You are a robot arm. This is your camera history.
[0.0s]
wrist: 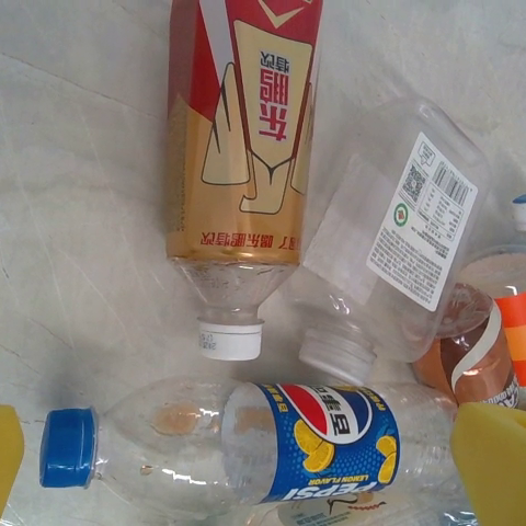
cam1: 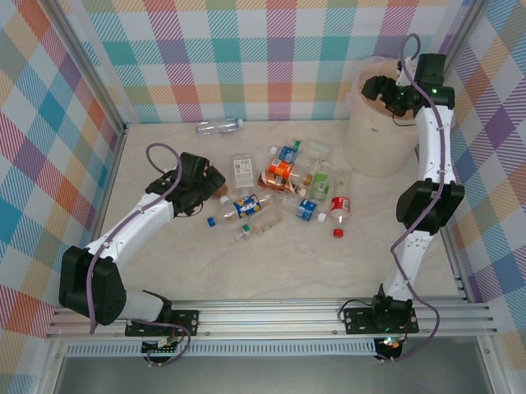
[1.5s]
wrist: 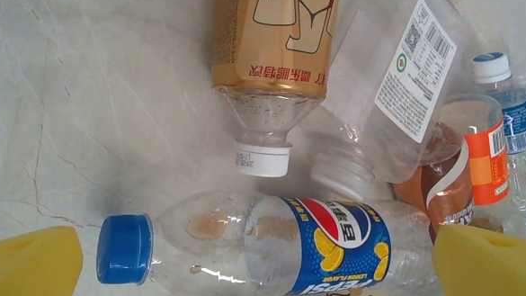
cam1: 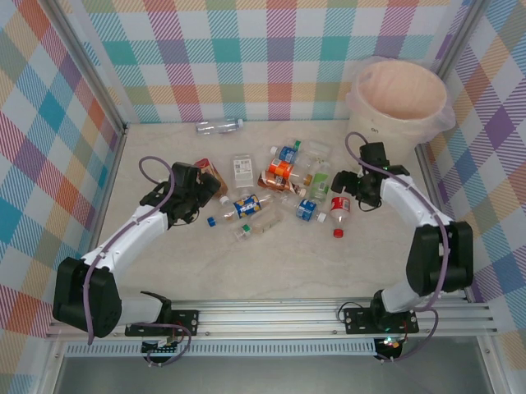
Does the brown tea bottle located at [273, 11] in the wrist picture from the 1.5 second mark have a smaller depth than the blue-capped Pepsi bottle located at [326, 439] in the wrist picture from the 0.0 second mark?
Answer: Yes.
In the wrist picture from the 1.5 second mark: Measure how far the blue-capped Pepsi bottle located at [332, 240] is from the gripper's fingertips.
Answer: Approximately 12.3 cm.
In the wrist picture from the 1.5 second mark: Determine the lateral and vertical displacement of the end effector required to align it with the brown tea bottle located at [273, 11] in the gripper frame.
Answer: Right by 0.9 cm / up by 4.1 cm.
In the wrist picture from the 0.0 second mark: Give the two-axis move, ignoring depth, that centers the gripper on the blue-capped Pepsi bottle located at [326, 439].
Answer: Right by 4.4 cm / down by 9.2 cm.
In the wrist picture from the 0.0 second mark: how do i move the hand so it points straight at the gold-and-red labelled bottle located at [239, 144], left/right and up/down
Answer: Right by 0.2 cm / up by 3.9 cm.
